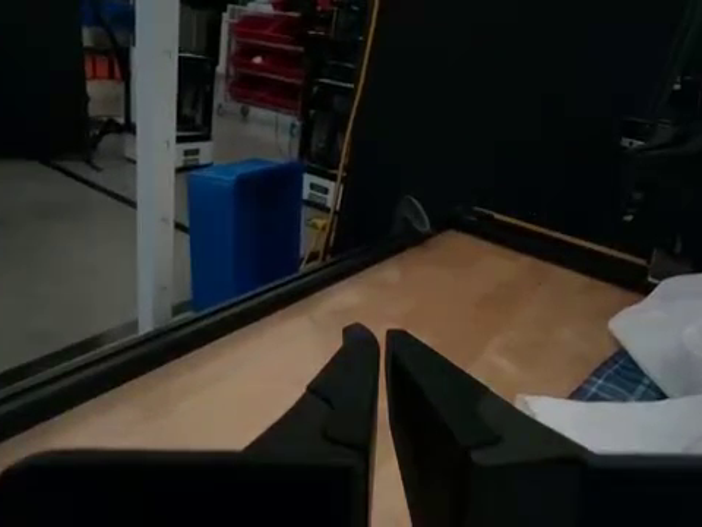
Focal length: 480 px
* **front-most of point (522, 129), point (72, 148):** point (522, 129)
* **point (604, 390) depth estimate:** 0.41 m
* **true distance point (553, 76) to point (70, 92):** 3.09 m
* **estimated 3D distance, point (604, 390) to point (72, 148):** 3.62 m
